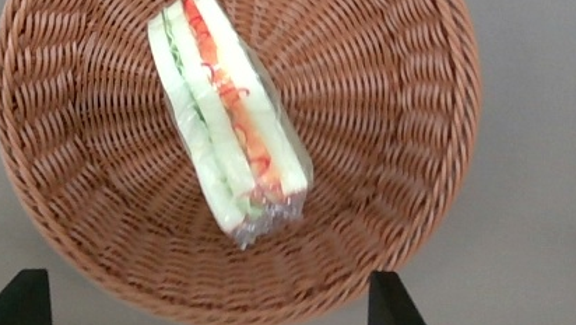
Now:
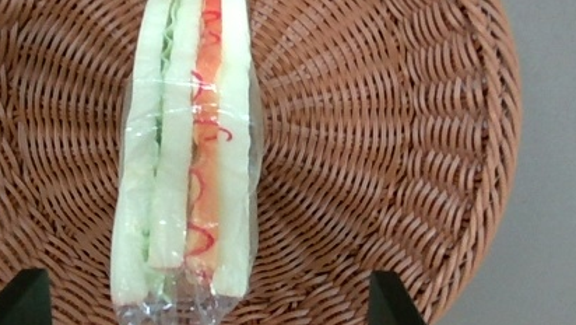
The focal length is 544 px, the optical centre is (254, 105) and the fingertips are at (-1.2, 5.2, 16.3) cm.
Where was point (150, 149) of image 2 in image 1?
[199, 126]
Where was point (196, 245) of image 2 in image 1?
[259, 170]
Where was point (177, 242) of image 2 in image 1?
[246, 173]
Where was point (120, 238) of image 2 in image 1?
[209, 190]
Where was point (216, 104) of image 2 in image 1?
[227, 75]
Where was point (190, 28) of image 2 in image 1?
[186, 36]
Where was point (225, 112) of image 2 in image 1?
[237, 77]
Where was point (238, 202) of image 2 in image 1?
[273, 128]
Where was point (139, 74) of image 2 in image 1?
[168, 85]
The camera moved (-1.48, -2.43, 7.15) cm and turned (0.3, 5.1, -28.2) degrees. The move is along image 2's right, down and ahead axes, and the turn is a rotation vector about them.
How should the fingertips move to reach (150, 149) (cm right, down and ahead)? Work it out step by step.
Same point in image 1: (199, 126)
Lens distortion: small
With the camera's turn undone = (199, 126) rotated by (-0.3, -5.1, 28.2) degrees = (147, 88)
Disparity in y = 88 - 149 = -61 px
Pixels from centre = 88 - 105 = -17 px
Depth = (focal length · move down - pixels from centre · move ahead) / disparity = (544 · (-2.43) - (-17) · 7.15) / (-61) = (-1321.92 - (-121.55)) / (-61) = -1200.37 / (-61) = 19.7 cm
Right of the camera = (x - centre x) · depth / focal length = (150 - 254) · 19.7 / 544 = -3.8 cm
Down from the camera = (y - centre y) · depth / focal length = (149 - 105) · 19.7 / 544 = 1.6 cm
Offset = (right, down, depth) - fingertips = (-3.8, 1.6, 19.7) - (-1.2, 5.2, 16.3) = (-2.6, -3.6, 3.4) cm
Would closing now pinch that exact spot? no
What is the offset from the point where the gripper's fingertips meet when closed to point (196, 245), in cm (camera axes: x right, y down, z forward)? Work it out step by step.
Same point in image 1: (259, 170)
Lens distortion: small
With the camera's turn undone = (259, 170) rotated by (-0.3, -5.1, 28.2) degrees = (180, 156)
Disparity in y = 156 - 245 = -89 px
Pixels from centre = 156 - 105 = 51 px
Depth = (focal length · move down - pixels from centre · move ahead) / disparity = (544 · (-2.43) - 51 · 7.15) / (-89) = (-1321.92 - 364.65) / (-89) = -1686.57 / (-89) = 19.0 cm
Right of the camera = (x - centre x) · depth / focal length = (196 - 254) · 19.0 / 544 = -2.0 cm
Down from the camera = (y - centre y) · depth / focal length = (245 - 105) · 19.0 / 544 = 4.9 cm
Offset = (right, down, depth) - fingertips = (-2.0, 4.9, 19.0) - (-1.2, 5.2, 16.3) = (-0.8, -0.3, 2.7) cm
Would closing now pinch that exact spot? no
